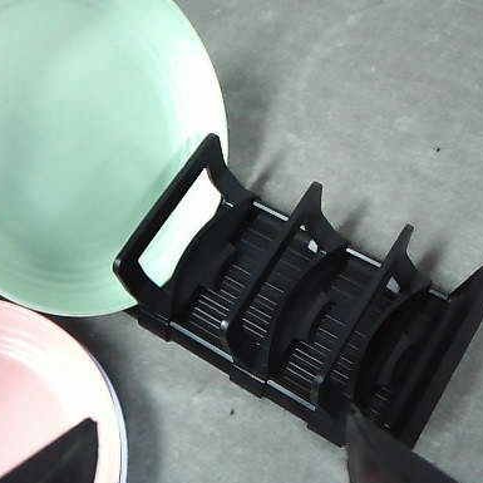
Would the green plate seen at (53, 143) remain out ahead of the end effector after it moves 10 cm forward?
Yes.
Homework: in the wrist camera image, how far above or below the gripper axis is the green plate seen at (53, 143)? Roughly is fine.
Up by 4 cm.
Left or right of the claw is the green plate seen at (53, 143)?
Left.
